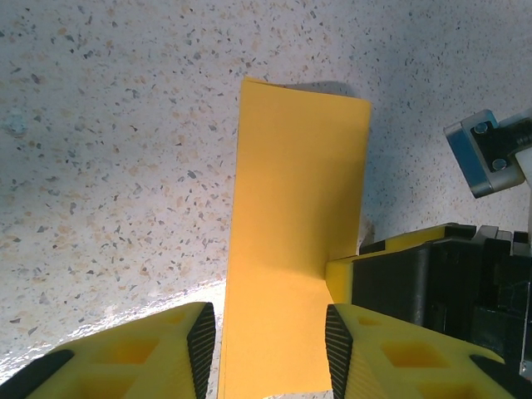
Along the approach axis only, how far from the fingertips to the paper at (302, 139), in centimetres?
Still 12.7 centimetres.
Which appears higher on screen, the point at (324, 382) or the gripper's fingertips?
The gripper's fingertips are higher in the image.
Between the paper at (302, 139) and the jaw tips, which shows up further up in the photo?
The paper at (302, 139) is further up in the photo.
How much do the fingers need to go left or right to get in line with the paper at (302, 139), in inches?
Looks like 0.7 inches to the right.
